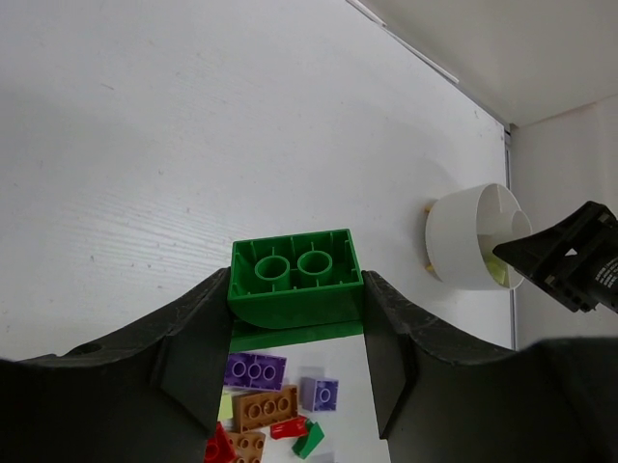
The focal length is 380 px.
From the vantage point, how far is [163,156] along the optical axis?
1.123ft

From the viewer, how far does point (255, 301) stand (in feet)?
0.434

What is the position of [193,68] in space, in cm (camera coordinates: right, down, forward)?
(-11.7, -16.7, 37.3)

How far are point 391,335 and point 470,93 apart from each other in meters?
0.774

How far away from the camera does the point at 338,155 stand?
1.565ft

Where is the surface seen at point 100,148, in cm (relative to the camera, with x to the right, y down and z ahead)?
(-17.5, -7.4, 31.1)

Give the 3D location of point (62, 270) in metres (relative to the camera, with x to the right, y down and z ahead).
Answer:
(-0.189, 0.025, 0.283)

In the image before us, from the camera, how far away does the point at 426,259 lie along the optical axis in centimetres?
55.7

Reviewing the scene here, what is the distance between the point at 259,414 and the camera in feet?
1.152

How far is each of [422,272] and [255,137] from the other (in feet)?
1.006

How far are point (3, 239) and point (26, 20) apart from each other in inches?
6.80

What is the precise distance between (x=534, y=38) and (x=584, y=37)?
0.074m

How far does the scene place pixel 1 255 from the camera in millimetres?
262

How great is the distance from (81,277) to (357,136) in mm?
361

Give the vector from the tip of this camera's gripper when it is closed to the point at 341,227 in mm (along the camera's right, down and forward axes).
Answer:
(42, -28, 314)

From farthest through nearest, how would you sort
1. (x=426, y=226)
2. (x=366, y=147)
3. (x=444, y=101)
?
(x=444, y=101), (x=426, y=226), (x=366, y=147)

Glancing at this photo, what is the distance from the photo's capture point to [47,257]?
27.9 centimetres

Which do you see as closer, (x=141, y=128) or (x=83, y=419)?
(x=83, y=419)

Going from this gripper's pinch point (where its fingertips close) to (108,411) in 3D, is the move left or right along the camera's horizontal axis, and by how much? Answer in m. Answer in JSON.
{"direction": "left", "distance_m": 0.027}

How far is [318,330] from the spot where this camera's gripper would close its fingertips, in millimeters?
22

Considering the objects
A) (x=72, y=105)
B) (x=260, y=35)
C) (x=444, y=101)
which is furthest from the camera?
(x=444, y=101)

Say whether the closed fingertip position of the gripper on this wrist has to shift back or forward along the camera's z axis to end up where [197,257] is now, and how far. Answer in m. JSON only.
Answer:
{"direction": "forward", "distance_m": 0.199}

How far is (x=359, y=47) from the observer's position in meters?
0.534

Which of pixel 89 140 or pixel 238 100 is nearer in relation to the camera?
pixel 89 140

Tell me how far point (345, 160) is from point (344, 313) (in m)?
0.364

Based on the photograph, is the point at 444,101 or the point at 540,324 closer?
the point at 444,101

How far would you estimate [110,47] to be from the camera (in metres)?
0.327
